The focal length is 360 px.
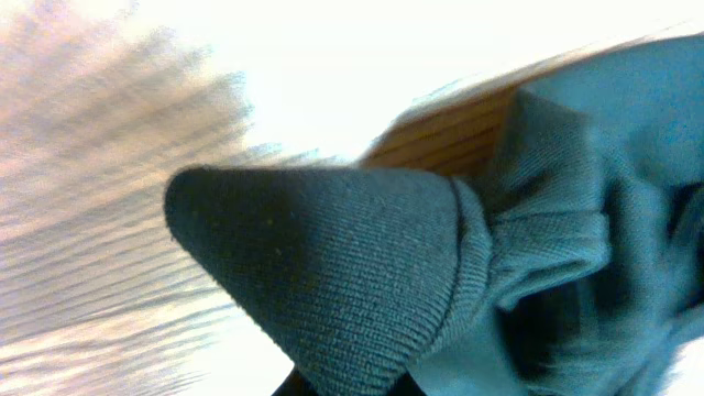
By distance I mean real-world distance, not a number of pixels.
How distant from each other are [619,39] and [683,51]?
0.03m

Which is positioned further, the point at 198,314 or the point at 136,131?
the point at 198,314

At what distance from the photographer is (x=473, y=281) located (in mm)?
99

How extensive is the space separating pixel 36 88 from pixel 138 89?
0.101 ft

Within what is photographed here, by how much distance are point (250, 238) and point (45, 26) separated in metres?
0.11

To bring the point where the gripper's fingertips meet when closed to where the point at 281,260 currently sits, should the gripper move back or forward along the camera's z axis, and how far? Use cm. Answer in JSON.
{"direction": "back", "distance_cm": 1.9}

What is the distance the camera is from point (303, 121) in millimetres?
146

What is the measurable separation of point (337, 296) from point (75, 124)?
0.12m

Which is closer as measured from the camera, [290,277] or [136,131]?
[290,277]

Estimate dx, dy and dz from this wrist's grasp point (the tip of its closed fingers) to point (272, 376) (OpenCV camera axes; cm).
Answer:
(-3.9, 5.3, 7.8)

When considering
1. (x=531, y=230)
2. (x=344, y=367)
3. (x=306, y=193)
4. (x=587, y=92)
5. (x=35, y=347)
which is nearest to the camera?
(x=344, y=367)

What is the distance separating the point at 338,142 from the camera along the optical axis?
0.497 feet

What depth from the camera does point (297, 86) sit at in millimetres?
141

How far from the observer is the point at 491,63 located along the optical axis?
16.0cm

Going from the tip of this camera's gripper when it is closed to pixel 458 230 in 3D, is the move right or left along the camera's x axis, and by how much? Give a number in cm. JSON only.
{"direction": "right", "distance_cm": 3.1}

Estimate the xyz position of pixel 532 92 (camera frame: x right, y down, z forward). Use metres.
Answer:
(0.077, -0.046, 0.153)

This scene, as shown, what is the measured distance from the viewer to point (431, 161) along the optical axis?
0.17m

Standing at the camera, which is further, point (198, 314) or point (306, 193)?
point (198, 314)

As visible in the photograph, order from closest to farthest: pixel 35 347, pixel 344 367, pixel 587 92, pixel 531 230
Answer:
pixel 344 367 < pixel 531 230 < pixel 35 347 < pixel 587 92

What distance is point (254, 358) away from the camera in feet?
0.55

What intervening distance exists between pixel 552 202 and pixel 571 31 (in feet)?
0.33

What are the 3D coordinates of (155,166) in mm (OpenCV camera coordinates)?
(-76, -12, 136)

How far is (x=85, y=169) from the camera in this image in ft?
0.42

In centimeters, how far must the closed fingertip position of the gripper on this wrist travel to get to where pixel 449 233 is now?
3.7

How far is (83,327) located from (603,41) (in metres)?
0.27

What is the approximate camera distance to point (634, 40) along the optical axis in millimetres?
177

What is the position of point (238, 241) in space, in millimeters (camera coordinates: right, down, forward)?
(-26, 10, 81)
